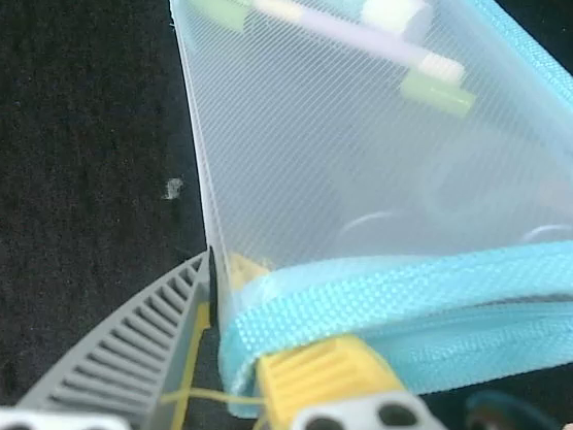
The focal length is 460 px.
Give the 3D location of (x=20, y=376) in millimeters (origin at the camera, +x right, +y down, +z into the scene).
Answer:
(-160, 97, 277)

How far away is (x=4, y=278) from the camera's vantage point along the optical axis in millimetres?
278

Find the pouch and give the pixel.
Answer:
[358, 165]

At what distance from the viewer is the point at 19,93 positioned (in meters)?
0.274

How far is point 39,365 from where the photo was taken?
0.276 metres

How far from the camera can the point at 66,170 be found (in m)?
0.274

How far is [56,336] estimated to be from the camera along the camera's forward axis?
277mm

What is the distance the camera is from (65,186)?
27.4cm

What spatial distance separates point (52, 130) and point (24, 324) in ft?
0.385

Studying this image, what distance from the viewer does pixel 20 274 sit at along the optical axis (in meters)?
0.277

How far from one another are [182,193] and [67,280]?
0.287 ft

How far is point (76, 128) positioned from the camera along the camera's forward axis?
27.3cm

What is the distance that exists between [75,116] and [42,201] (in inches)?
2.15

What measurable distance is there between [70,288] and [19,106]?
0.112 meters

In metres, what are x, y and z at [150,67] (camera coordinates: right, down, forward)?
(-0.079, -0.086, 0.270)
